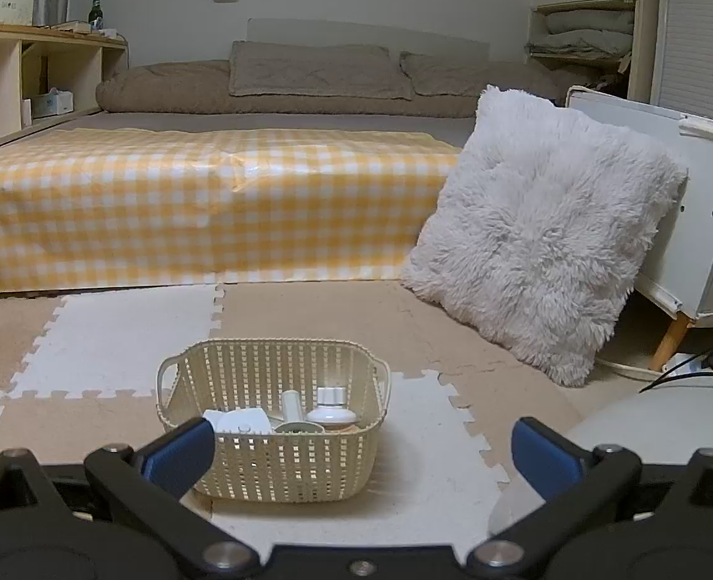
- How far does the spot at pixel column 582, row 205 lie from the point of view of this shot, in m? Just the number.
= 0.535
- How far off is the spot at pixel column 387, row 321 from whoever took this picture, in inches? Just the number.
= 27.4
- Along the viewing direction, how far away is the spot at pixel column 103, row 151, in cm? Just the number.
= 69.2
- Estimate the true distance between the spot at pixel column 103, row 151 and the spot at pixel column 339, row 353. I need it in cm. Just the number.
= 56.8
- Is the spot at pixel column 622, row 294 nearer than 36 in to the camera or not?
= Yes.
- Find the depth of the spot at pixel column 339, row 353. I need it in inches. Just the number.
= 18.1
